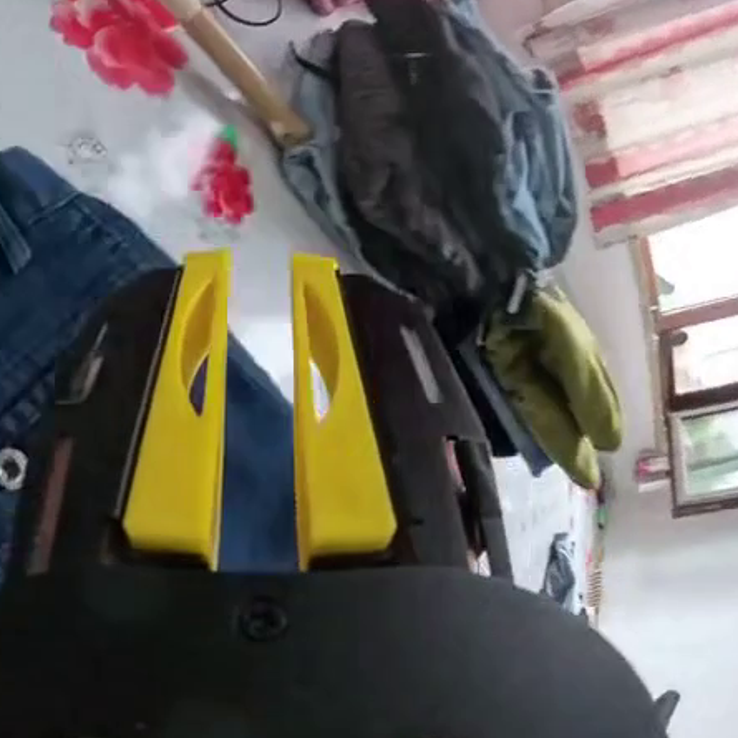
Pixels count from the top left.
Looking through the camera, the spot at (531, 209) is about 0.548 m away.
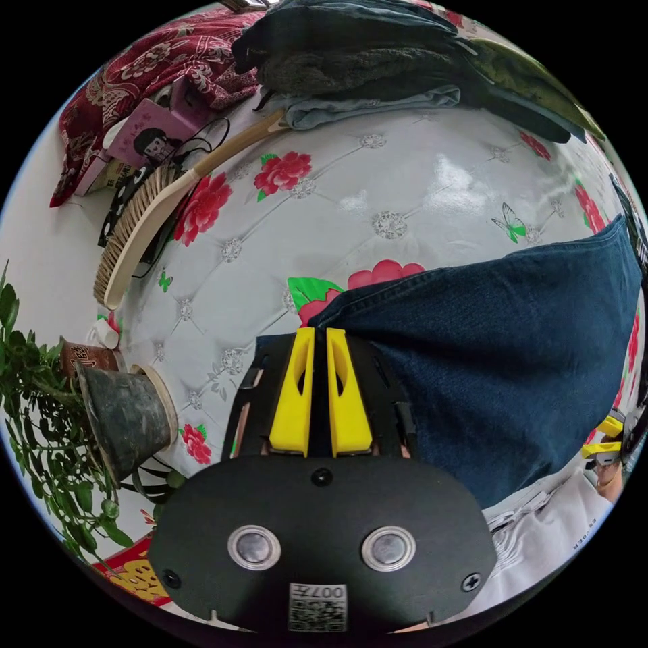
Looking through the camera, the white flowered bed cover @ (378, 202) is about 0.179 m away.
